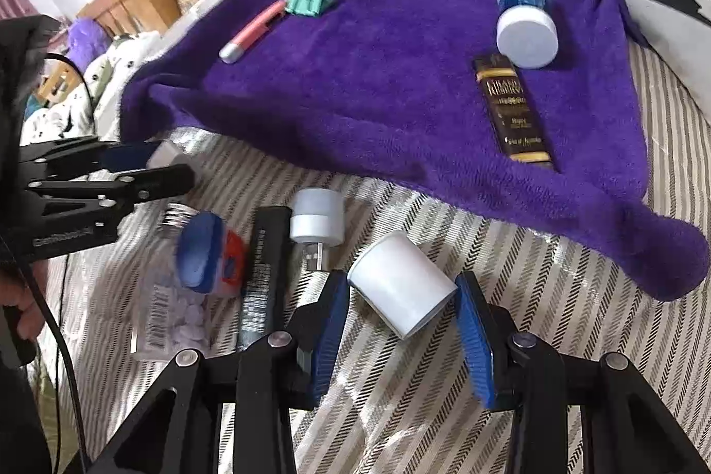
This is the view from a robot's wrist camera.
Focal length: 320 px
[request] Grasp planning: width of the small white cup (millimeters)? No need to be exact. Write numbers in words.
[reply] thirty-three millimetres
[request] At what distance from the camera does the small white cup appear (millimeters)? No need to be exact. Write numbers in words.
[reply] one hundred four millimetres
